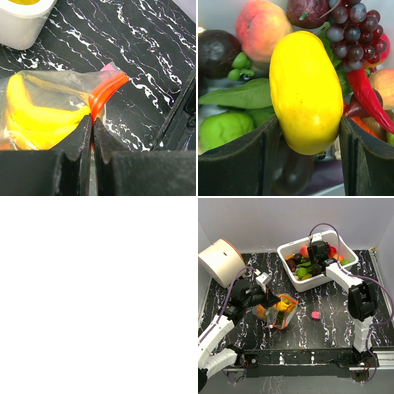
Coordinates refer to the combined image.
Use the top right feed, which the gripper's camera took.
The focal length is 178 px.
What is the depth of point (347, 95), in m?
0.303
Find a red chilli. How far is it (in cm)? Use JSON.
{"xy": [369, 98], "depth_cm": 24.1}
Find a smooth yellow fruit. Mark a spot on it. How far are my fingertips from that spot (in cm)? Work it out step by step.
Where the fingertips would meet: pixel (309, 120), depth ≈ 14.9 cm
Smooth yellow fruit: pixel (306, 90), depth ≈ 12.9 cm
Forward = object depth − fingertip depth = 12.9 − 14.9 = -2.0 cm
Right of the fingertips ≈ -0.2 cm
Down from the fingertips ≈ -2.4 cm
Distance = √(forward² + right² + down²) = √((-2.0)² + (-0.2)² + (-2.4)²) = 3.1 cm
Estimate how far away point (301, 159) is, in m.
0.208
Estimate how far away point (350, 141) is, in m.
0.106
